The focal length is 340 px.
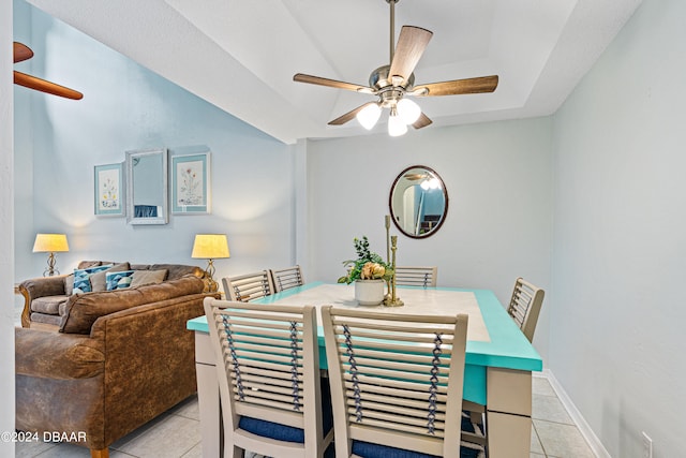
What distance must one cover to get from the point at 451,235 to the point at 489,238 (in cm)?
33

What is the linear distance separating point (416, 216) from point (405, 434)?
2428 millimetres

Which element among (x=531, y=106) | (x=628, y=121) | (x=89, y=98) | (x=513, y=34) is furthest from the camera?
(x=89, y=98)

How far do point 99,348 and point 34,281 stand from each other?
11.7ft

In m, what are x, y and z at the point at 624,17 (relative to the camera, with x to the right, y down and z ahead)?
(1.34, -1.01, 1.61)

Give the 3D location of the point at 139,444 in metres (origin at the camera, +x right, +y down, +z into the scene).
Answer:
(-1.19, 1.26, 1.97)

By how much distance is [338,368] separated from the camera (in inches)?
45.1

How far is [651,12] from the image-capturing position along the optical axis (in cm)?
144

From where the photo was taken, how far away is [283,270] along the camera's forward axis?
2.58m

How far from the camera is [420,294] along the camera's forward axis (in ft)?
7.26

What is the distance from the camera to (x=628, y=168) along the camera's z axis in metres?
1.62

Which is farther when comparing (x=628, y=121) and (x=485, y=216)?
(x=485, y=216)

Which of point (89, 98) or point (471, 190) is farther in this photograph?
point (89, 98)

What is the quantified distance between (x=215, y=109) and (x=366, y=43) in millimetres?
2489

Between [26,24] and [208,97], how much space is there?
511cm

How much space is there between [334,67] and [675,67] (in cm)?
218

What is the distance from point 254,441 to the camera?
1.29 meters

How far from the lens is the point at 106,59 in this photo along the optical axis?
193 inches

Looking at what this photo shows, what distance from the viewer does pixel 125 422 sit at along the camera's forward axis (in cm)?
188

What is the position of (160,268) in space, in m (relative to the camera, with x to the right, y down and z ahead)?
(-2.25, 0.49, 4.14)

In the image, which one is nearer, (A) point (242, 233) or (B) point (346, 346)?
(B) point (346, 346)

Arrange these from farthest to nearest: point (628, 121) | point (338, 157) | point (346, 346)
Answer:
point (338, 157), point (628, 121), point (346, 346)

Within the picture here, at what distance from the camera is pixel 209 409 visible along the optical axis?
1.44 meters
